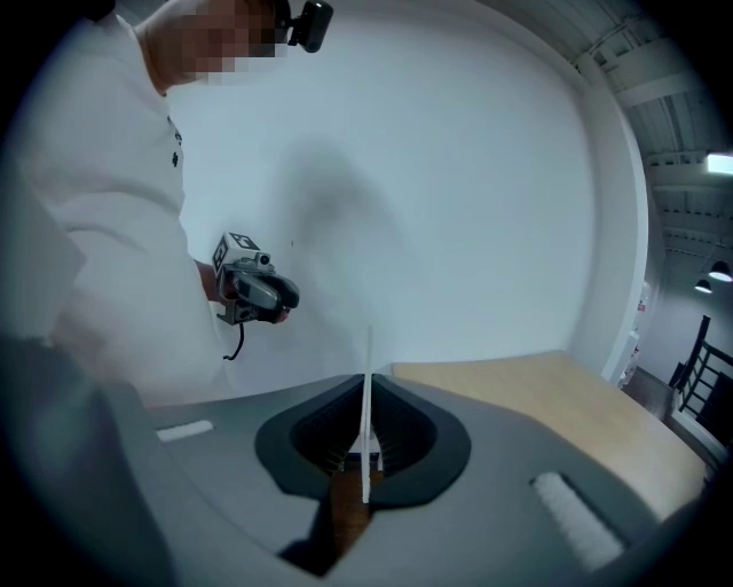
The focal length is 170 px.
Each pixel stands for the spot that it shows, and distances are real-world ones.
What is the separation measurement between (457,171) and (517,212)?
272mm

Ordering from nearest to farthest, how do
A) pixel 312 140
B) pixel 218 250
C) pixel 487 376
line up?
pixel 218 250, pixel 312 140, pixel 487 376

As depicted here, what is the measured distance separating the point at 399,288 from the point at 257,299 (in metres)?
0.395

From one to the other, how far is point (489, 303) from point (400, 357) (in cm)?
37.7

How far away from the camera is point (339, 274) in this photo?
0.521 metres

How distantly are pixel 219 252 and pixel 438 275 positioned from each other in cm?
57.2

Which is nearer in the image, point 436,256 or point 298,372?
point 436,256

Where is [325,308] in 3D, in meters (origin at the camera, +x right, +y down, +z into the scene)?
(-0.136, 0.058, 0.544)

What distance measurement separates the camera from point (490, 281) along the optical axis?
0.530 m

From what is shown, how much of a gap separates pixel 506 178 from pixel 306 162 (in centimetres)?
68.4

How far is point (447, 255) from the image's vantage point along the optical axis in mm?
511

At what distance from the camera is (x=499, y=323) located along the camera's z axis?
1.856 feet

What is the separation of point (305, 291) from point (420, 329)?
40.0cm

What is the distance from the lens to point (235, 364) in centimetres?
58.7

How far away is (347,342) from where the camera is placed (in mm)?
568

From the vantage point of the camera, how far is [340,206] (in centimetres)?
47.9

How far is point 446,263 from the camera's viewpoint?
516 mm

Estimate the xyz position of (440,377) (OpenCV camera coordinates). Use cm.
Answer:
(24.5, 29.6, 52.7)

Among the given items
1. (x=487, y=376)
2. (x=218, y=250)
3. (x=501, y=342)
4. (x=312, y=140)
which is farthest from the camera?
(x=501, y=342)

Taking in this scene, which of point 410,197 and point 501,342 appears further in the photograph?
point 501,342

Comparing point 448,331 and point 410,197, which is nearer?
point 410,197

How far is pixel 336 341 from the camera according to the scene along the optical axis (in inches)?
22.34

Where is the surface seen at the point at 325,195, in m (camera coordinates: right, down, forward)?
(-0.126, -0.284, 0.470)
